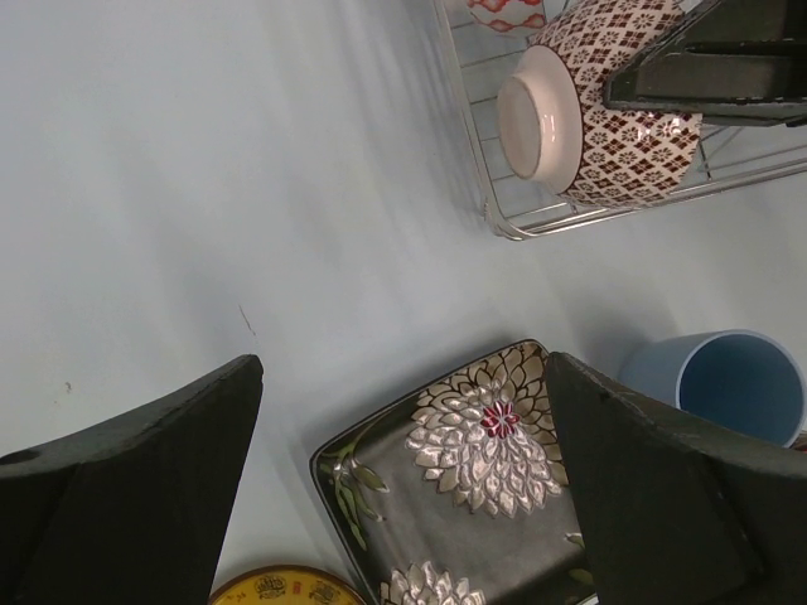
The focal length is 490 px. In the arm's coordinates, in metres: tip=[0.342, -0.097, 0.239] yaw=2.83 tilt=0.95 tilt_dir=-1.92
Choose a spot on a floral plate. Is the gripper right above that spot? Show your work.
Floral plate: pixel (444, 490)
Going straight down, the gripper lands at: (392, 351)
Gap right in the image ~ 0.038 m
Gap up in the image ~ -0.104 m
Image right, in the arm's axes = (cos(yaw), sin(yaw)) = (cos(2.83), sin(2.83)) = (-0.952, 0.307)
Image up, in the arm's axes = (-sin(yaw), cos(yaw)) = (-0.307, -0.952)
Move = gap right * image right + gap up * image up = 0.038 * (-0.952, 0.307) + (-0.104) * (-0.307, -0.952) = (-0.004, 0.111) m
New position = tip + move = (0.342, -0.097) + (-0.004, 0.111) = (0.338, 0.014) m
Distance to move = sqrt((-0.004)**2 + 0.111**2) = 0.111 m
Lined up (within 0.02 m)? 0.111 >= 0.02, so no
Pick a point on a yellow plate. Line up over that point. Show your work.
Yellow plate: pixel (284, 585)
Going straight down, the gripper lands at: (392, 351)
Gap right in the image ~ -0.081 m
Gap up in the image ~ -0.172 m
Image right, in the arm's axes = (cos(yaw), sin(yaw)) = (cos(2.83), sin(2.83)) = (-0.952, 0.307)
Image up, in the arm's axes = (-sin(yaw), cos(yaw)) = (-0.307, -0.952)
Move = gap right * image right + gap up * image up = -0.081 * (-0.952, 0.307) + (-0.172) * (-0.307, -0.952) = (0.130, 0.139) m
New position = tip + move = (0.342, -0.097) + (0.130, 0.139) = (0.472, 0.042) m
Distance to move = sqrt(0.130**2 + 0.139**2) = 0.190 m
Lined up before the move (within 0.02 m)? 0.190 >= 0.02, so no
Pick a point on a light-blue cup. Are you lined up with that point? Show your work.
Light-blue cup: pixel (735, 378)
Going straight down, the gripper lands at: (392, 351)
Gap right in the image ~ 0.233 m
Gap up in the image ~ -0.021 m
Image right, in the arm's axes = (cos(yaw), sin(yaw)) = (cos(2.83), sin(2.83)) = (-0.952, 0.307)
Image up, in the arm's axes = (-sin(yaw), cos(yaw)) = (-0.307, -0.952)
Move = gap right * image right + gap up * image up = 0.233 * (-0.952, 0.307) + (-0.021) * (-0.307, -0.952) = (-0.215, 0.092) m
New position = tip + move = (0.342, -0.097) + (-0.215, 0.092) = (0.127, -0.005) m
Distance to move = sqrt((-0.215)**2 + 0.092**2) = 0.234 m
Lined up (within 0.02 m)? 0.234 >= 0.02, so no
